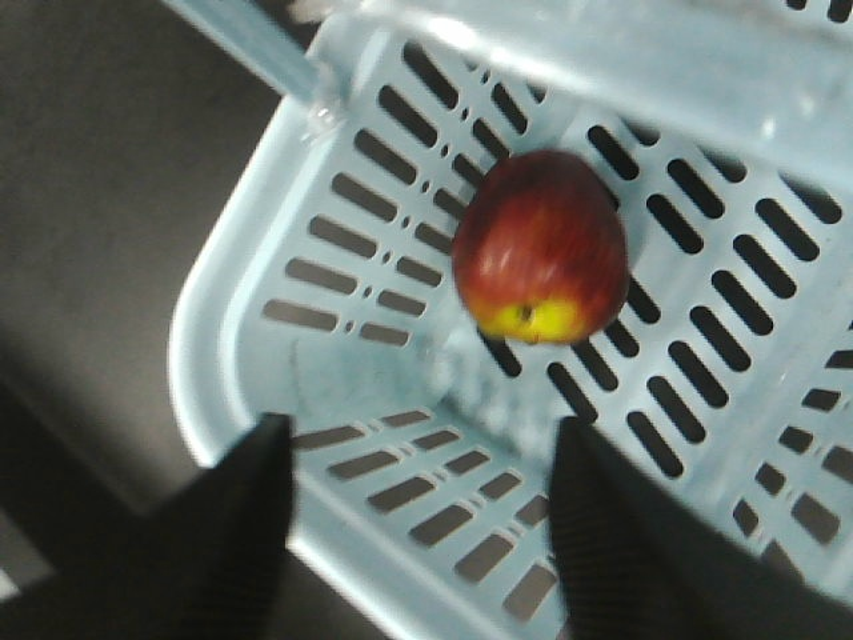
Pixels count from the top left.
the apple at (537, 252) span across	6.7 centimetres.
